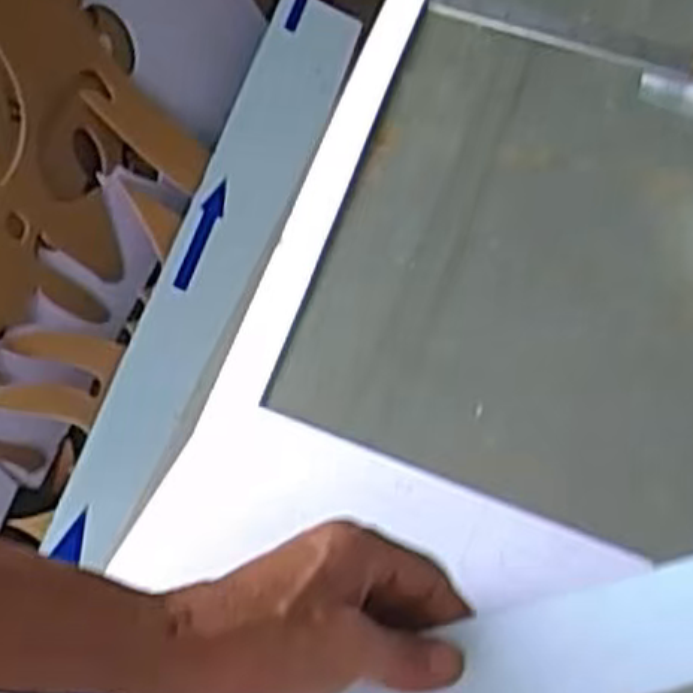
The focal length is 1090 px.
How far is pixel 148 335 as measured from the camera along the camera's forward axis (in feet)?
5.082

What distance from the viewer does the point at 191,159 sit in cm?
171.2

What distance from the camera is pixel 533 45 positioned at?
0.785m

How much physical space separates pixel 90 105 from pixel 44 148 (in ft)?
0.421

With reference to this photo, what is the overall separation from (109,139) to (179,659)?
1.316 meters

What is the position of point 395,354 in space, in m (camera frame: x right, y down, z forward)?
(0.028, 0.004, 0.622)

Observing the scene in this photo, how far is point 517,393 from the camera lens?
601 millimetres

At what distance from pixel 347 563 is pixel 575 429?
197mm

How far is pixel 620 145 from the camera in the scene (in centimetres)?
72.4

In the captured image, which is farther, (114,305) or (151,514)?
(114,305)

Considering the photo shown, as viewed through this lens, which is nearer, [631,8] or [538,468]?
[538,468]

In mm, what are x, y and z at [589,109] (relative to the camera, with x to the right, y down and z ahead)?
(166, -162, 740)

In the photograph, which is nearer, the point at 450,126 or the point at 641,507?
the point at 641,507

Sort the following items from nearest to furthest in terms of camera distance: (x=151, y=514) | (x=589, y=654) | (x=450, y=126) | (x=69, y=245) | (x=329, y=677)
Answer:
(x=329, y=677) → (x=589, y=654) → (x=151, y=514) → (x=450, y=126) → (x=69, y=245)

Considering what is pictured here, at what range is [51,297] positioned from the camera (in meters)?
1.512

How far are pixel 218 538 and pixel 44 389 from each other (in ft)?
3.067

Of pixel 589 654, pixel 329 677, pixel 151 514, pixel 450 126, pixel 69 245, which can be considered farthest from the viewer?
pixel 69 245

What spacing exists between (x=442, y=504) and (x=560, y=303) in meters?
0.146

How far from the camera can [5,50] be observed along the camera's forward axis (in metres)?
1.417

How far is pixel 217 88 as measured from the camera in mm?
1841

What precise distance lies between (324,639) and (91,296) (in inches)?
48.09

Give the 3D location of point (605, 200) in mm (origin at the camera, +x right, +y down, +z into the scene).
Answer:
(164, -92, 687)

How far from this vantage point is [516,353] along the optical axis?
0.614 meters
